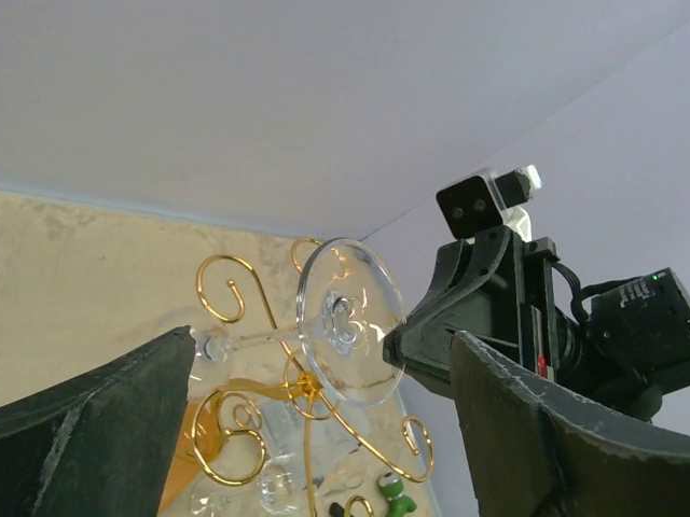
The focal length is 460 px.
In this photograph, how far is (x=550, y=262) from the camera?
0.283 meters

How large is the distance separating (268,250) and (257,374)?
25.2cm

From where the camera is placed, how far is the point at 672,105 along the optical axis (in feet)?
2.368

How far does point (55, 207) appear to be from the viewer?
2.041ft

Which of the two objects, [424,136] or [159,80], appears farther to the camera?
[424,136]

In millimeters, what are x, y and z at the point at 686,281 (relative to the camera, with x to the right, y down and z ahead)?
(515, 35, 690)

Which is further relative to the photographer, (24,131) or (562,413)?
(24,131)

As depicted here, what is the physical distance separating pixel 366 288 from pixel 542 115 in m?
0.770

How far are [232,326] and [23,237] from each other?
12.05 inches

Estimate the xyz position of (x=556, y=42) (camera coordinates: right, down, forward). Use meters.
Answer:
(0.308, -0.314, 0.669)

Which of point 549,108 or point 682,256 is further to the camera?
point 549,108

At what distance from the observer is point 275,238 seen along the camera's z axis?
91.2 centimetres

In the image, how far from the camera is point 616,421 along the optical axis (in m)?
0.078

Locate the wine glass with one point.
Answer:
(347,323)

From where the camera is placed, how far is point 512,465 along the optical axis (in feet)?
0.306

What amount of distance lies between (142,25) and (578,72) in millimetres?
659

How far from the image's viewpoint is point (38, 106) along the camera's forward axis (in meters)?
0.504

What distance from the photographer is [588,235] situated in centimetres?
78.9
